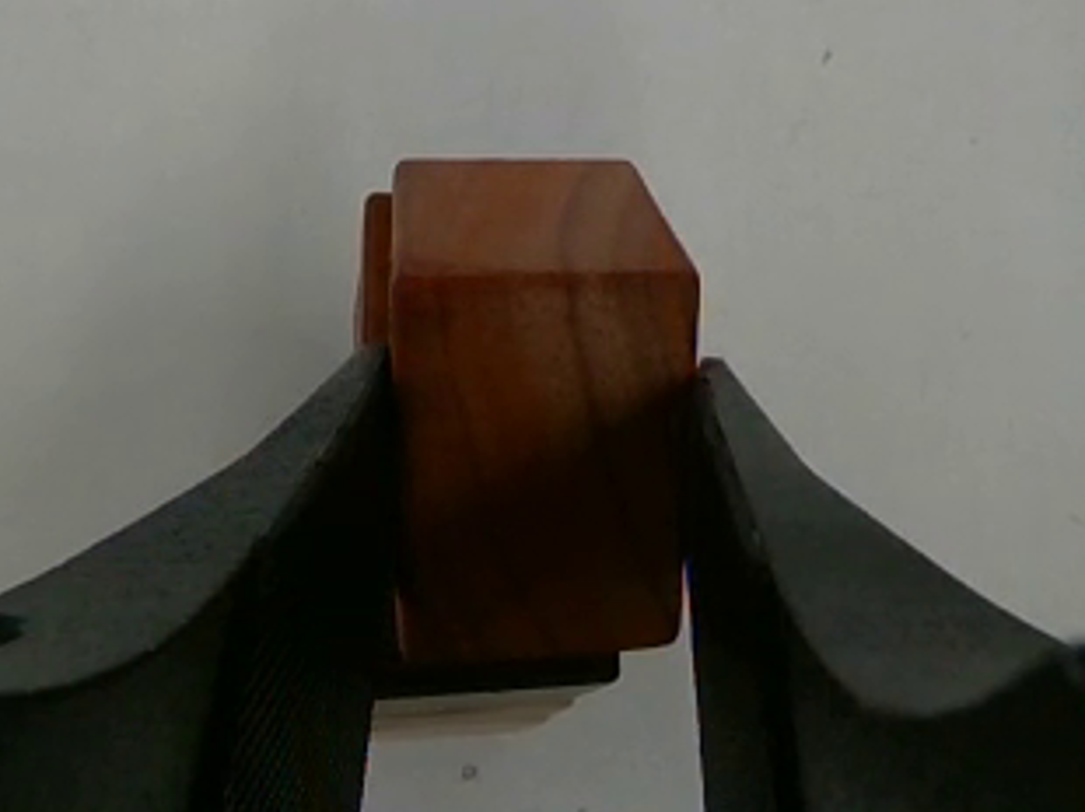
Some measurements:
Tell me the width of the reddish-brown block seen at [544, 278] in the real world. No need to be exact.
About 3 centimeters across.
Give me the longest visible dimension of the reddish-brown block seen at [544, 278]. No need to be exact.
I'd put the reddish-brown block seen at [544, 278] at 6 centimeters.
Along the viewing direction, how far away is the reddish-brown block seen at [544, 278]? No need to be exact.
Close to 13 centimeters.
